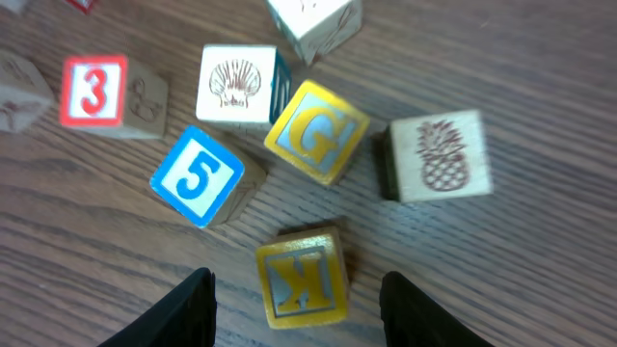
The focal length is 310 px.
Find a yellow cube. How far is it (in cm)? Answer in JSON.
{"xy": [320, 126], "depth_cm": 11.4}
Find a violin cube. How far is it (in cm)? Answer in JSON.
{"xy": [26, 95], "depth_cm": 15.4}
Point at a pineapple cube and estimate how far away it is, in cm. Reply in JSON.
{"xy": [436, 167], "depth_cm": 10.6}
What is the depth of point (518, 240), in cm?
12.9
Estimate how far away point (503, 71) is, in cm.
13.4
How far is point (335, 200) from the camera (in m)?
0.141
